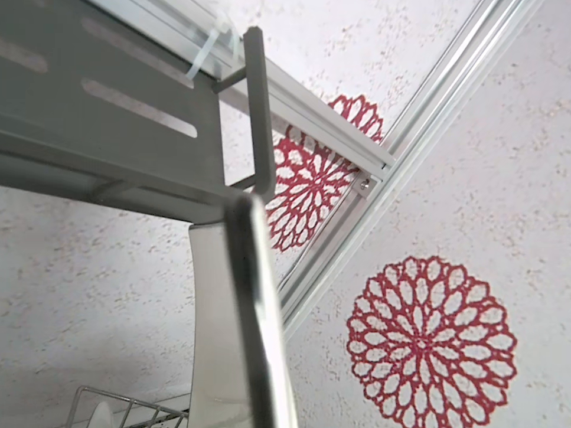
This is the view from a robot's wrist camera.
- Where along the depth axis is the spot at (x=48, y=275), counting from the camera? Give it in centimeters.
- 33.5 centimeters
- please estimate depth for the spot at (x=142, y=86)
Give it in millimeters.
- 228 millimeters
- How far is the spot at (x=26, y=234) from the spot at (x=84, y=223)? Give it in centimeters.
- 4.1 centimeters
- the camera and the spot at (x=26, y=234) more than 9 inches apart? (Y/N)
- Y
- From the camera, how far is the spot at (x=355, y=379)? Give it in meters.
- 0.532 meters
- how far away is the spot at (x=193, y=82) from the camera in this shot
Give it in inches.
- 10.5 inches
